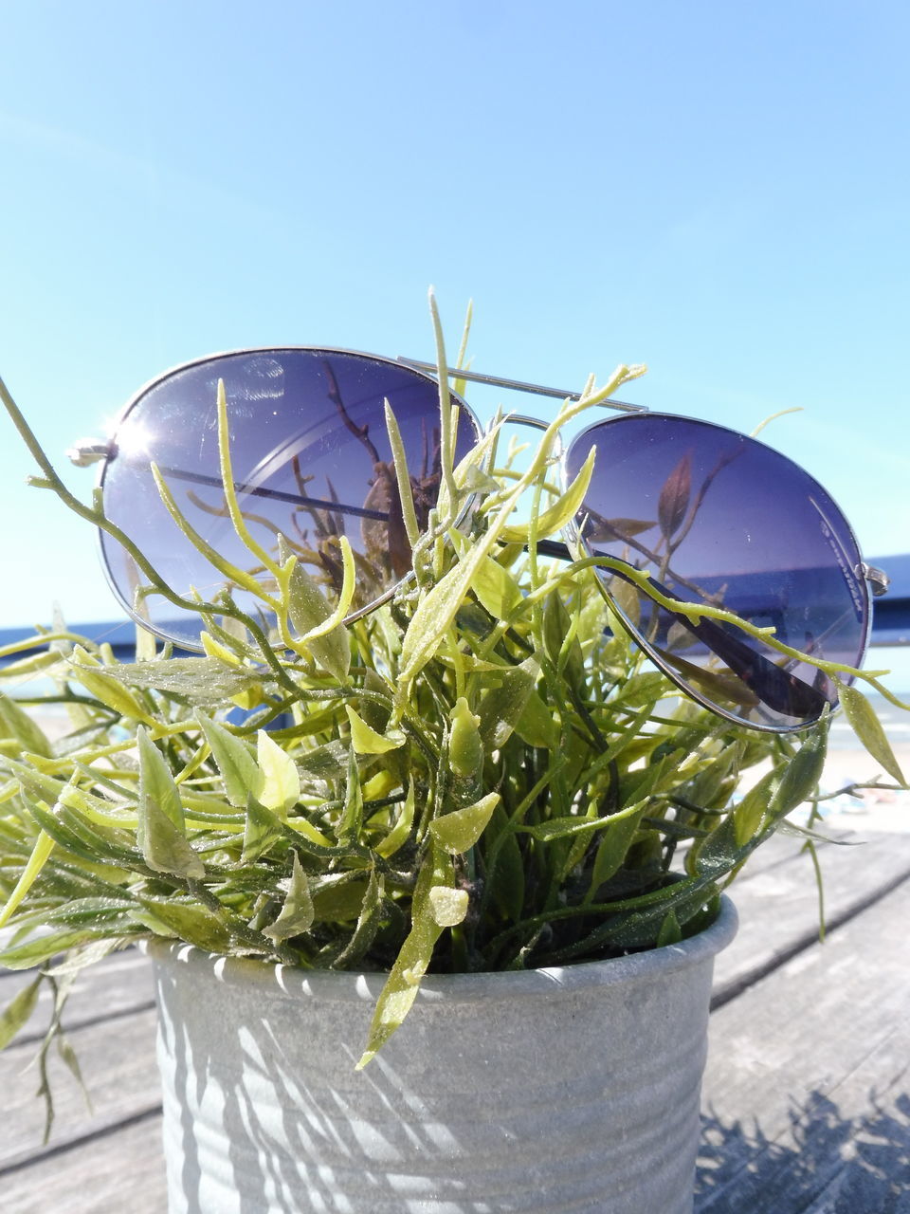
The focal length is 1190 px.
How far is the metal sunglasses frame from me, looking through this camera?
0.215 m.
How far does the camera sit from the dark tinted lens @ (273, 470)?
Around 0.211 m.
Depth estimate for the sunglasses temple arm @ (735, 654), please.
That's 0.210 m.
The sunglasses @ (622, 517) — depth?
It's 0.221 m away.
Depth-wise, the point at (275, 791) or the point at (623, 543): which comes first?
The point at (275, 791) is closer.
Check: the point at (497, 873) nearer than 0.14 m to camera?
No
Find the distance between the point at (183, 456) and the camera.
0.216 m.
